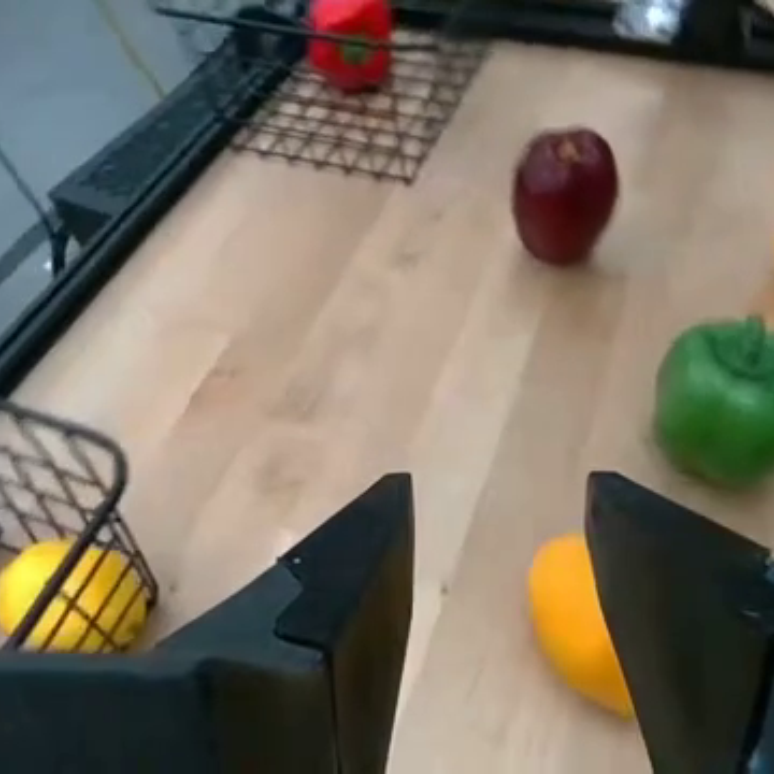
quick check: the orange at (570, 624) left or right of the tool tip
=> right
State the up/down offset of the orange at (570, 624) from the gripper's pointing line in the gripper's own frame. Use centimetres. Leave out the unit. Positive means up.
=> -13
